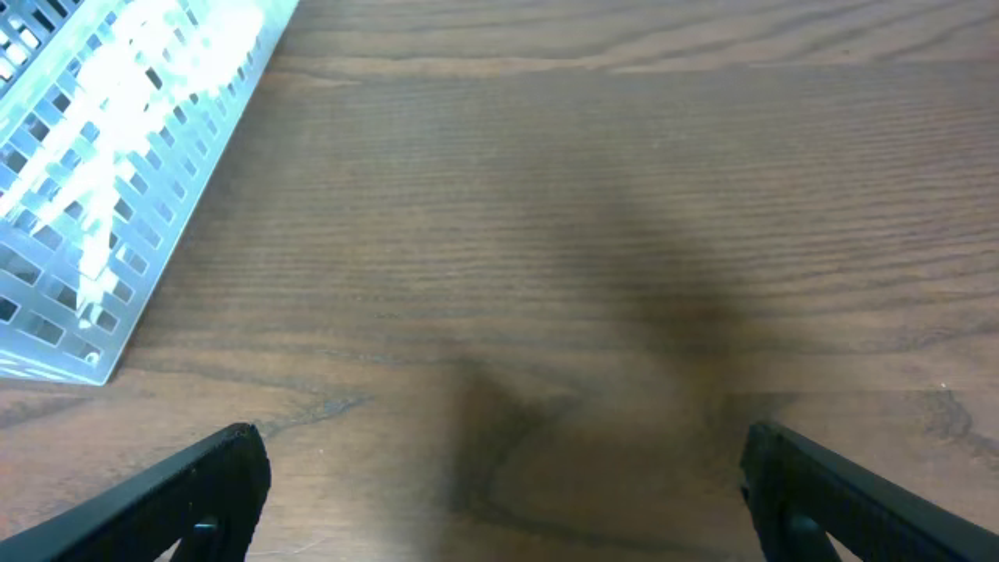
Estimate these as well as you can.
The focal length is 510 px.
The white basket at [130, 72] lies roughly 21.3 cm from the fingertips.
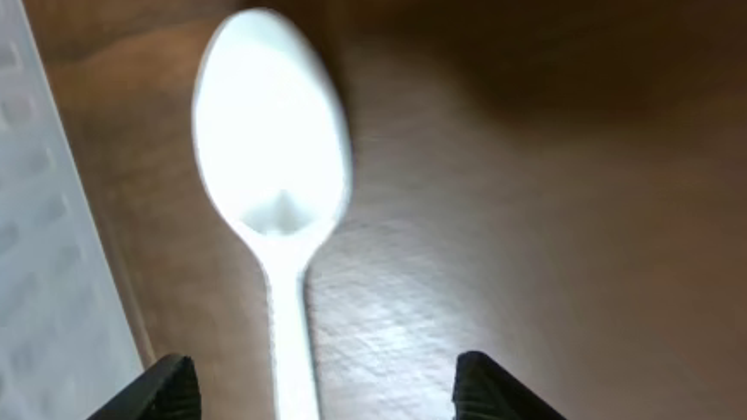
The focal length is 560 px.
The white spoon lies roughly 6.8 cm from the fingertips.
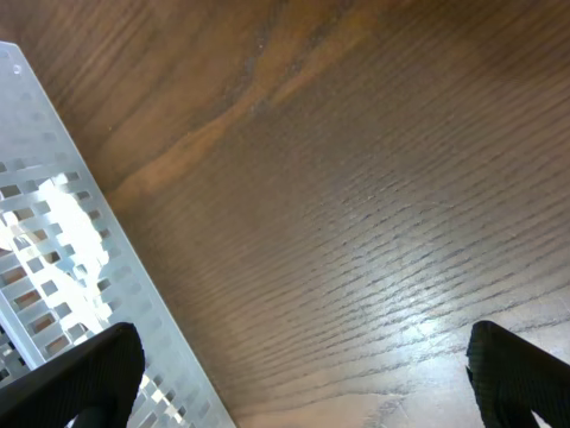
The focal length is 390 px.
The white basket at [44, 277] lies roughly 17.5 cm from the fingertips.
